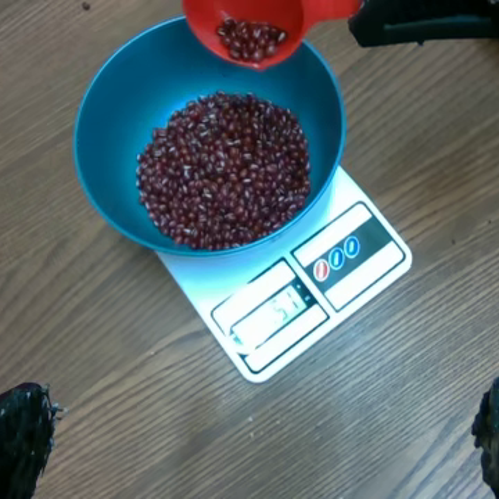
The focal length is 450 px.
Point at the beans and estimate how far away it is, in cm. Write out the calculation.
Location: (225, 171)
Endpoints: (148, 213), (301, 128)
Apparent size = sqrt((301 - 148)^2 + (213 - 128)^2) = 175 px
Real size: about 12.6 cm
Depth = focal length * real size / apparent size = 450 * 12.6 / 175 = 32.4 cm
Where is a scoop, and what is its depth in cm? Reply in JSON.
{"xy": [248, 32], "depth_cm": 23.9}
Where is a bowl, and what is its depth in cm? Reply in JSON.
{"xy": [104, 139], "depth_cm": 30.3}
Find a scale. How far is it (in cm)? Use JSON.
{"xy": [345, 270], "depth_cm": 33.2}
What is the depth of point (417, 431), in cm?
31.5
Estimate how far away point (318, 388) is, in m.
0.33
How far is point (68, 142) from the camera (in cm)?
39.8
